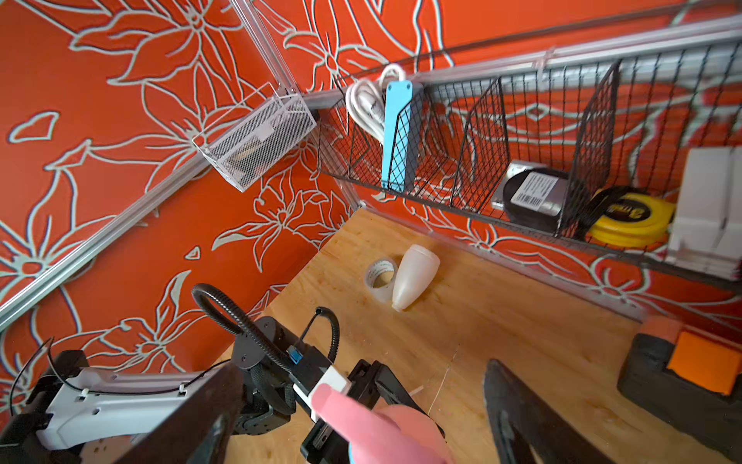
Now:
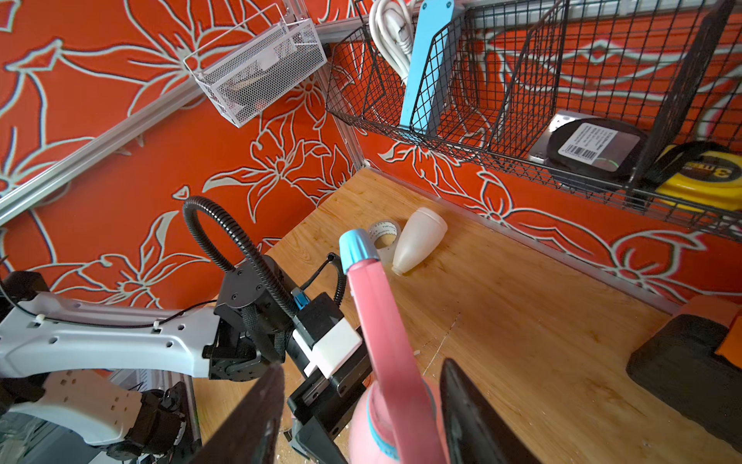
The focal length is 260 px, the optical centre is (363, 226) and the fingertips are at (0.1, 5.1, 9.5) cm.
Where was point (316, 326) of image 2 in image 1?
[308, 378]
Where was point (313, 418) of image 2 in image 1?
[323, 460]
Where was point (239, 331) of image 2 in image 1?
[251, 388]
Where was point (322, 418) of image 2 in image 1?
[332, 460]
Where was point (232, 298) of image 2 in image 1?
[242, 360]
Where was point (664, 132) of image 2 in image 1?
[590, 181]
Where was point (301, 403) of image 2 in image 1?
[312, 448]
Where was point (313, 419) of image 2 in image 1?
[324, 461]
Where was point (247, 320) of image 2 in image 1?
[255, 379]
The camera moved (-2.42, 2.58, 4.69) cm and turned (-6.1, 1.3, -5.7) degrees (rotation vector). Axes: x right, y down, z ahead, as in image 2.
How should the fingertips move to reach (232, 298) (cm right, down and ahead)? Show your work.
Match in image 1: (242, 360)
Lens distortion: small, but non-square pixels can throw off triangulation
Depth: about 25.6 cm
Right of the camera: about -12.9 cm
Down from the camera: about 6.6 cm
Offset = (right, down, depth) - fingertips = (-12.9, 6.6, 25.6) - (0.1, 5.1, 9.5) = (-13.0, 1.5, 16.1) cm
If I closed now, would that point be between the fingertips? no
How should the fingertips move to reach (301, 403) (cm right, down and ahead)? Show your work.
Match in image 1: (312, 448)
Lens distortion: small, but non-square pixels can throw off triangulation
Depth: about 22.6 cm
Right of the camera: about -5.3 cm
Down from the camera: about 14.4 cm
Offset = (right, down, depth) - fingertips = (-5.3, 14.4, 22.6) - (0.1, 5.1, 9.5) = (-5.4, 9.3, 13.1) cm
If I closed now, would that point be between the fingertips? no
